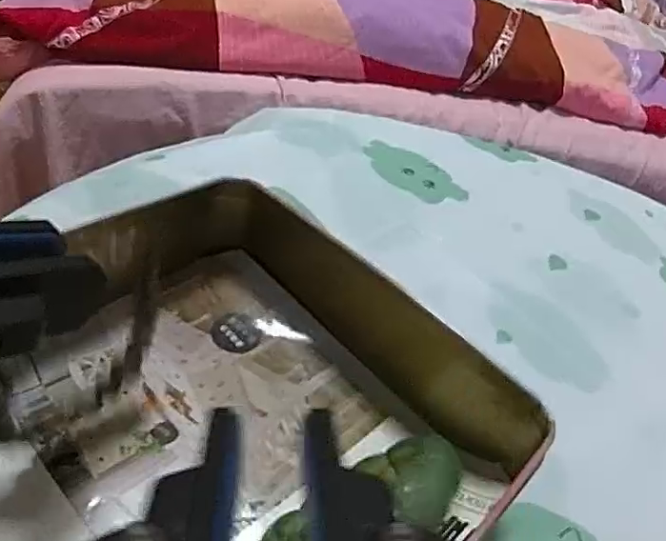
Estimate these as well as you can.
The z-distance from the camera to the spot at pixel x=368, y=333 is 20.4 centimetres.
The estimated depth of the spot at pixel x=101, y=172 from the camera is 27.8 centimetres.
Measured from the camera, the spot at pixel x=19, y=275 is 10.3 centimetres away.
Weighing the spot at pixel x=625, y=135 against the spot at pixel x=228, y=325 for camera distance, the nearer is the spot at pixel x=228, y=325.
